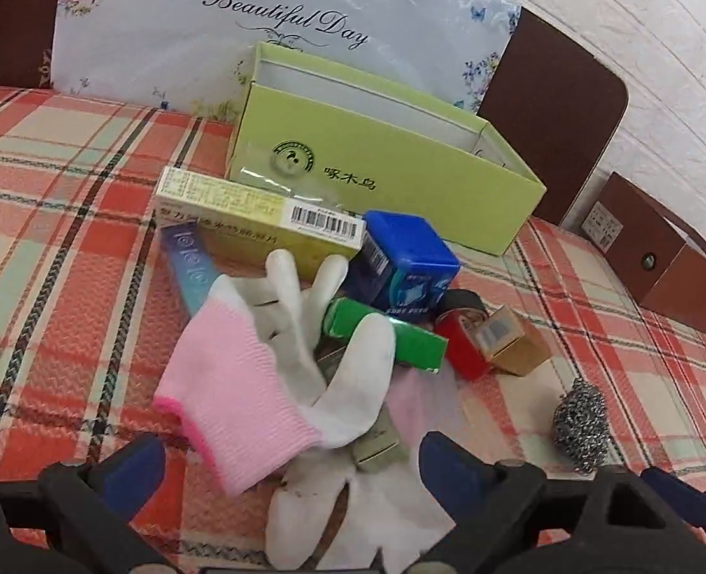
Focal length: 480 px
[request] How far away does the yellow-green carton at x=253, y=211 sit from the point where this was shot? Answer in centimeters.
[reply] About 24.9 centimeters from the camera.
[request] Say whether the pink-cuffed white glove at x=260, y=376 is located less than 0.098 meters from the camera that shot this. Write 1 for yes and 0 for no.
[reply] 0
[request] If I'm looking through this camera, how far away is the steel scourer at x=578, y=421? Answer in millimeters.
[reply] Roughly 274 millimeters.
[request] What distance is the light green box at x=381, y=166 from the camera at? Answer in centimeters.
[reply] The light green box at x=381, y=166 sits about 38.0 centimeters away.
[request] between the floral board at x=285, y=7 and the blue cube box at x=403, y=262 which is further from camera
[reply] My answer is the floral board.
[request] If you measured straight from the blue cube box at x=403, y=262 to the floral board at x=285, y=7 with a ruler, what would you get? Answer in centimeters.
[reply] About 31.7 centimeters.
